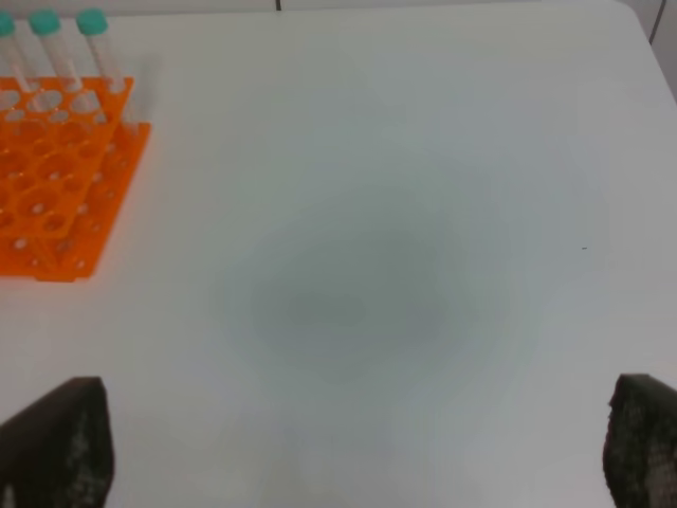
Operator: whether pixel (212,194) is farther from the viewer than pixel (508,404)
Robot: yes
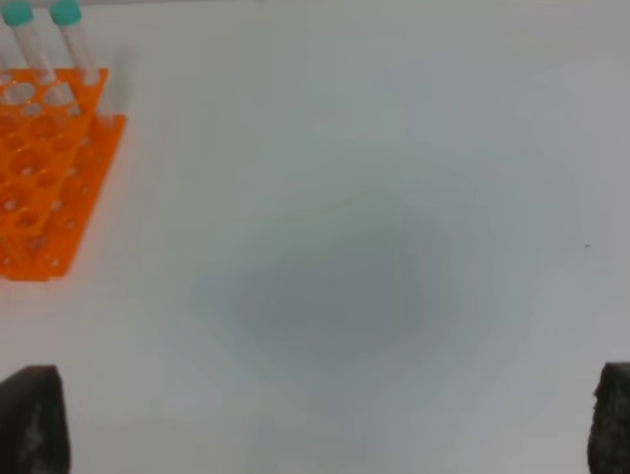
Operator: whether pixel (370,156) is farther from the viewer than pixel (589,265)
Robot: yes
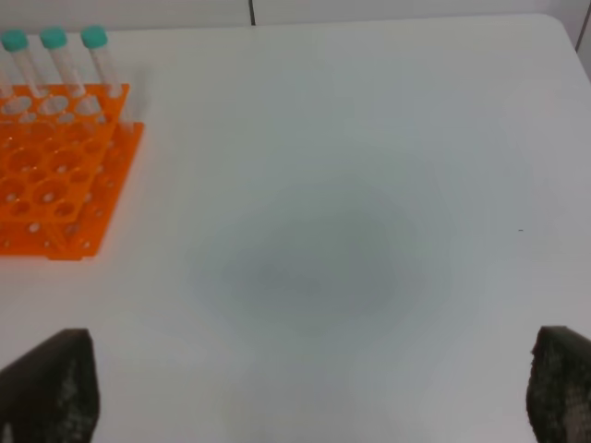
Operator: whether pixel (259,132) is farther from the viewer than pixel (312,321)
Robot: yes
